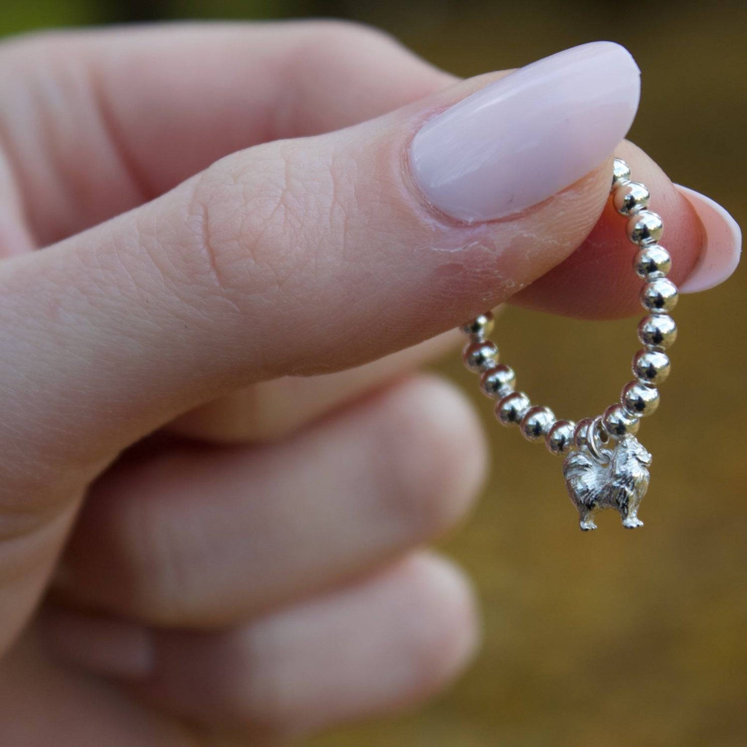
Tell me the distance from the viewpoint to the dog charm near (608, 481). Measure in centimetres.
11.3 cm

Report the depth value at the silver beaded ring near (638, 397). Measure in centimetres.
11.4 cm

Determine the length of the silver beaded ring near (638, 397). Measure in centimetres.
2.9 cm

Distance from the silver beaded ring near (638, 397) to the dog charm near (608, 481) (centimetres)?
0.7 cm

